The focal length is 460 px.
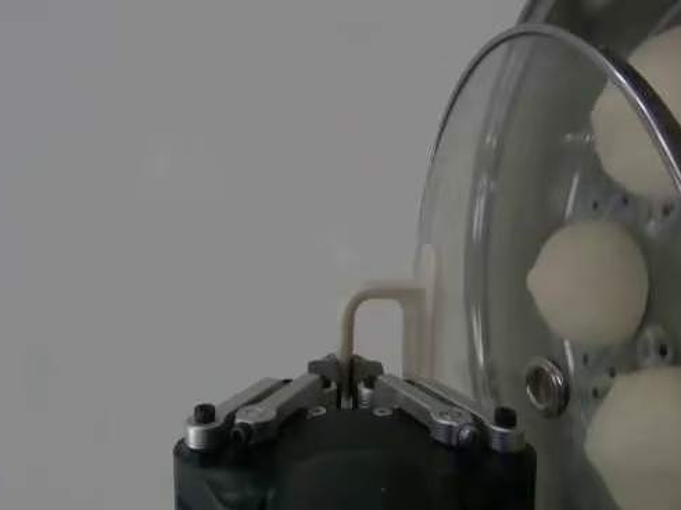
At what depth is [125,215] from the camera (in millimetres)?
555

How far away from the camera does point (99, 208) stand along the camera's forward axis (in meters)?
0.55

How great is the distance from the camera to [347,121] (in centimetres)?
57.4

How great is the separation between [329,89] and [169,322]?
1.172 ft

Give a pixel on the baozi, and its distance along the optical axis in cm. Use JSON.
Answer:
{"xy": [587, 280], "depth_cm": 25.4}

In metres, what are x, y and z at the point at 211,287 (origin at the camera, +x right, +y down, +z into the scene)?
(-0.164, 0.041, 0.573)

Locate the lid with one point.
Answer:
[495,262]

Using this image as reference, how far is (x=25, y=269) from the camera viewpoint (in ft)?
1.81

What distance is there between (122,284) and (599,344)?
51.8 cm

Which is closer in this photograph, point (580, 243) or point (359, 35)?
point (580, 243)

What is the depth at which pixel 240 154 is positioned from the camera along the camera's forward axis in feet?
1.85

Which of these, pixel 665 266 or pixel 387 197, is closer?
pixel 665 266

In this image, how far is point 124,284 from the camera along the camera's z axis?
564mm

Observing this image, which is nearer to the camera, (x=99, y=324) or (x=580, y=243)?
(x=580, y=243)

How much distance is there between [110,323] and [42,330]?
0.09 metres

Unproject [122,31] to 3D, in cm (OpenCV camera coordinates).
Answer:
(-26.3, -27.0, 53.4)

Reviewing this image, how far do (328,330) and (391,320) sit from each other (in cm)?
8.3

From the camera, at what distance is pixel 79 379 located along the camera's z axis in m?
0.57

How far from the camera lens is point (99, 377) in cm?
57.0
